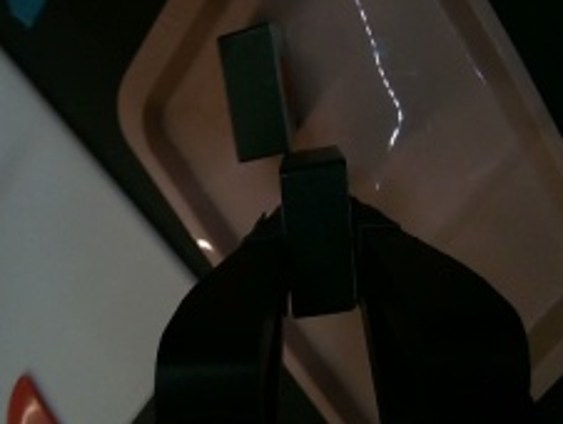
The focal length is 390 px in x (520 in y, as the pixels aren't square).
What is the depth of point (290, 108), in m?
0.164
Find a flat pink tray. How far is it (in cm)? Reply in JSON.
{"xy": [429, 133], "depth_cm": 18.3}
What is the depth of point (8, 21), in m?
0.185
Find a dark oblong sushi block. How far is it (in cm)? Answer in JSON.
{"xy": [257, 83], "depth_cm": 14.5}
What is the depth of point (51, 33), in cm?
18.5
